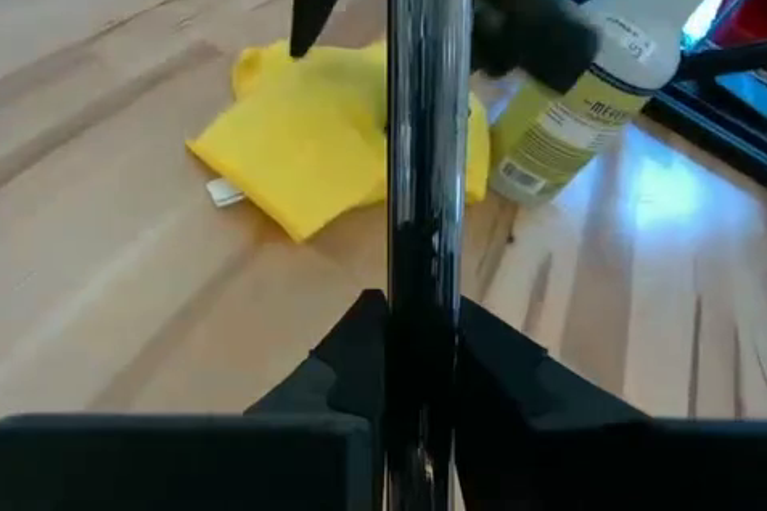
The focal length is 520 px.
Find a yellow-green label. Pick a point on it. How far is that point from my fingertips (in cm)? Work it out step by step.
Where the fingertips would meet: pixel (398, 320), depth ≈ 11.0 cm
Yellow-green label: pixel (547, 143), depth ≈ 34.1 cm
Forward = object depth - fingertip depth = 34.1 - 11.0 = 23.1 cm
Right of the fingertips ≈ 11.9 cm
Down from the fingertips ≈ -7.6 cm
Straight-line distance = √(forward² + right² + down²) = √(23.1² + 11.9² + (-7.6)²) = 27.1 cm
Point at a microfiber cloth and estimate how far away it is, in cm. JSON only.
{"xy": [293, 143], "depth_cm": 29.7}
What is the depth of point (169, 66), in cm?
34.5
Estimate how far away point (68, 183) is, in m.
0.265
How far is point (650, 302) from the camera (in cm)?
38.4
